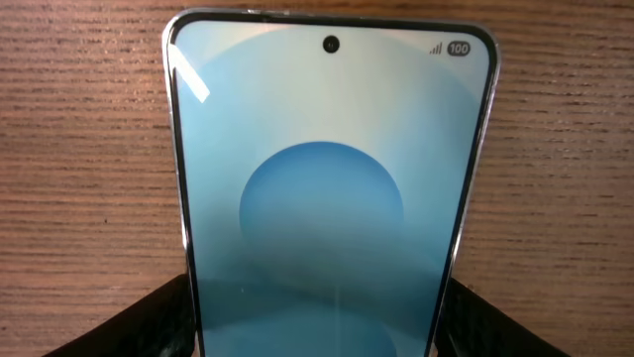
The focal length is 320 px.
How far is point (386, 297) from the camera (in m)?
0.087
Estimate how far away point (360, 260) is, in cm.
8.3
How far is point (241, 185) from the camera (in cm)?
7.6
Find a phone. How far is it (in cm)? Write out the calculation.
Location: (329, 105)
Opposite edges: (178, 182), (470, 182)
Span in the image = 470 − 178 = 292 px
True span ≈ 6.9 cm
Depth = focal length × true span / span in the image = 320 × 6.9 / 292 = 7.6 cm
